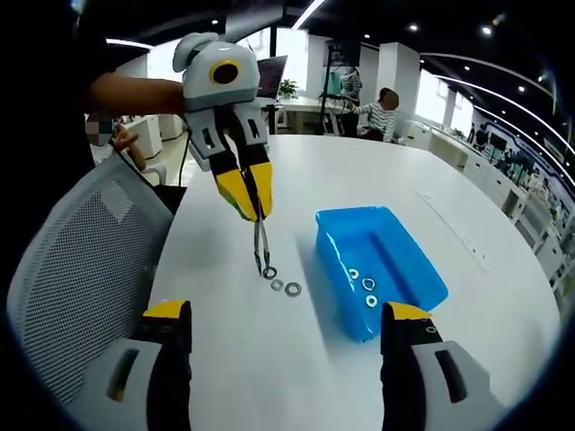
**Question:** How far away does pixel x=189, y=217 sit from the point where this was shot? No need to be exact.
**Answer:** The depth is 0.30 m.

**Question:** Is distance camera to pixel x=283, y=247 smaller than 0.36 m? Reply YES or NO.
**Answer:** YES.

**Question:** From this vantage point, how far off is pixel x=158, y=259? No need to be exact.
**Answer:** It's roughly 0.25 m from the lens.

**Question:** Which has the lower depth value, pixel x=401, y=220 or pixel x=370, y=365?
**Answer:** It's pixel x=370, y=365.

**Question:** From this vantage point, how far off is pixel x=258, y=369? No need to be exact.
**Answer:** Maybe 0.14 m.

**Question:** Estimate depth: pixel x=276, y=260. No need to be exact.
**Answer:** Roughly 0.25 m from the viewpoint.

